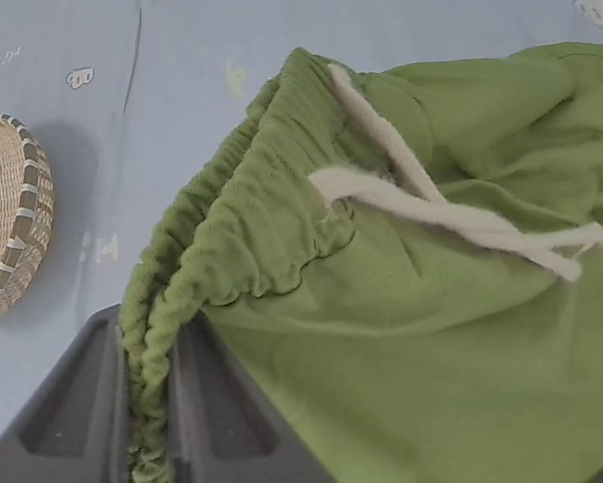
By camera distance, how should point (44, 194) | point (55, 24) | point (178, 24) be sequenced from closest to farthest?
point (44, 194)
point (178, 24)
point (55, 24)

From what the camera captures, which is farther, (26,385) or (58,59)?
(58,59)

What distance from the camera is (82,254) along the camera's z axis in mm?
375

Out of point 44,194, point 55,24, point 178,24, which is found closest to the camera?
point 44,194

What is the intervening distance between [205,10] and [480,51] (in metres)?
0.31

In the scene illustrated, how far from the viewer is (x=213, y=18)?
1.303 feet

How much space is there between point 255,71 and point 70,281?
0.30 metres

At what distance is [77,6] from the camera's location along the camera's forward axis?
0.46 m

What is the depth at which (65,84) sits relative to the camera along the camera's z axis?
1.417ft

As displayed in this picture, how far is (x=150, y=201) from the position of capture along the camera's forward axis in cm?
37.2

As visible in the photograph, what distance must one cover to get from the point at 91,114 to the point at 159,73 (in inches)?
4.15

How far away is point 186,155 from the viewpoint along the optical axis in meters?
0.37

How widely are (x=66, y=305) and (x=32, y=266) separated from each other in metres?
0.06

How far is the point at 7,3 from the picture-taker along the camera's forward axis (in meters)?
0.53

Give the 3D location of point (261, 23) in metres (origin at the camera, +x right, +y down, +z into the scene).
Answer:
(-0.030, -0.233, 0.383)

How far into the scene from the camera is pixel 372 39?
355 mm

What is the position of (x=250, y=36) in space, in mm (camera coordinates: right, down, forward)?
(-44, -218, 383)

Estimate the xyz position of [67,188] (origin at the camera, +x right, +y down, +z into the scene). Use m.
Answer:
(-0.269, -0.051, 0.395)

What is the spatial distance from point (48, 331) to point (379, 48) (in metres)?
0.45

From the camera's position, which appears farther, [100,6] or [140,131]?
[100,6]

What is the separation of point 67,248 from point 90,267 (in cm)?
4.2

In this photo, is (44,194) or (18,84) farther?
(18,84)

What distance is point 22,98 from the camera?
450mm
